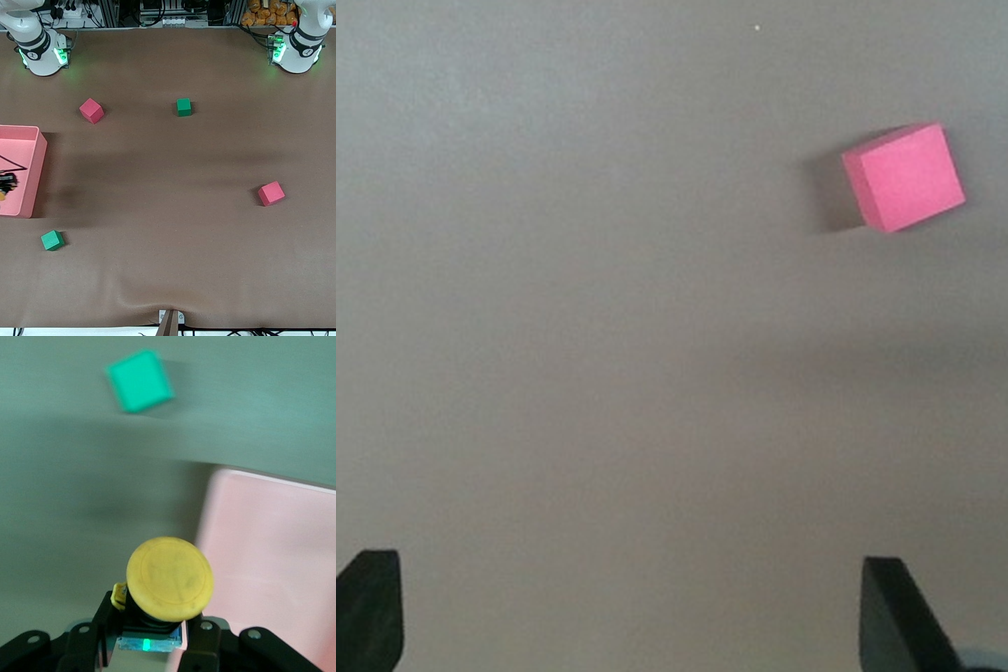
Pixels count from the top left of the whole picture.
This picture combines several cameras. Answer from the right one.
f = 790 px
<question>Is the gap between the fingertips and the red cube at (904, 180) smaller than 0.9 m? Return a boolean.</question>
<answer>true</answer>
